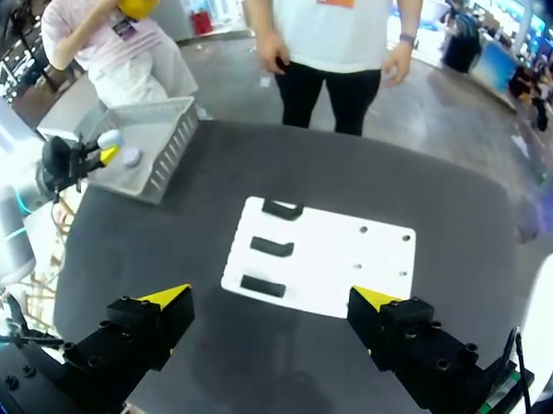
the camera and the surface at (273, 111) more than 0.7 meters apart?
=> Yes
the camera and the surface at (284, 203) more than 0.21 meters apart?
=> Yes
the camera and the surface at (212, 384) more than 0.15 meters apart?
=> Yes
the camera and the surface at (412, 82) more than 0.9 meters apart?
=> Yes
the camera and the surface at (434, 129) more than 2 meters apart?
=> No
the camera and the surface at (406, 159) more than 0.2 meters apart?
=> Yes
